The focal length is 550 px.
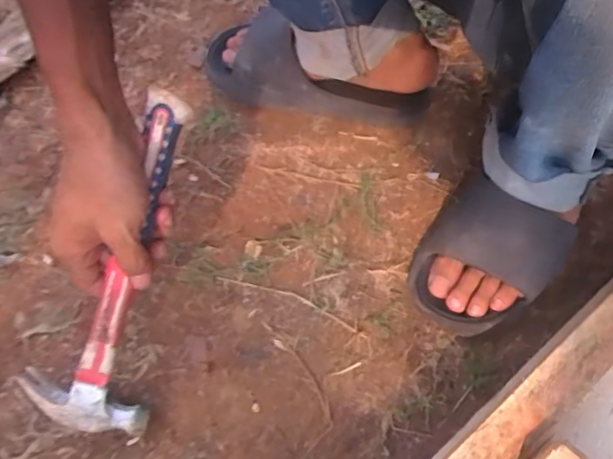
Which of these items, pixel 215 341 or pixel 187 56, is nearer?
pixel 215 341

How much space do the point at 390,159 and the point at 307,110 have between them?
11.2cm

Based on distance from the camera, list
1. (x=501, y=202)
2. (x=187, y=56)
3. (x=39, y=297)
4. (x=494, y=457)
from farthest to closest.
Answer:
(x=187, y=56) > (x=39, y=297) > (x=501, y=202) > (x=494, y=457)

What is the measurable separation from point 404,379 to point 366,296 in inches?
3.30

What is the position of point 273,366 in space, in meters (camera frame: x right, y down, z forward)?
(-0.027, 0.121, 0.491)

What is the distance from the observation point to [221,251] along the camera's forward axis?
55.3 cm

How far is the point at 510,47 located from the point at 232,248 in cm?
31.6

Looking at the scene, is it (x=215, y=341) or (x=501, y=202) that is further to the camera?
(x=215, y=341)

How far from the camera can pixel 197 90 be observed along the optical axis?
650 mm

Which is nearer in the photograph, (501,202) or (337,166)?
(501,202)

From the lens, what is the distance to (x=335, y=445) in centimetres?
45.6

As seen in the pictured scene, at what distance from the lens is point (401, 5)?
0.492 metres

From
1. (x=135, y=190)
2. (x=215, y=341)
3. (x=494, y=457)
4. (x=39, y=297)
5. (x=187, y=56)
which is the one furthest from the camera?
(x=187, y=56)

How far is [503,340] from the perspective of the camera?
464 mm

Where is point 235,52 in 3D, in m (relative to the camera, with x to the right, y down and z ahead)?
(-0.073, -0.192, 0.611)

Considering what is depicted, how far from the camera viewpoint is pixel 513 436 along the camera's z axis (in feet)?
1.187

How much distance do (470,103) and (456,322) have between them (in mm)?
259

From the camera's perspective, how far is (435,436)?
444 mm

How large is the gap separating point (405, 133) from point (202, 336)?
11.41 inches

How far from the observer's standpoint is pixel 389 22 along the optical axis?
0.486 metres

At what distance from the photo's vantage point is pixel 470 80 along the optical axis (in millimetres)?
602

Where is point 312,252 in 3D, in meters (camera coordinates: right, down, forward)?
(0.008, 0.022, 0.533)

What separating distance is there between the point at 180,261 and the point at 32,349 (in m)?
0.147
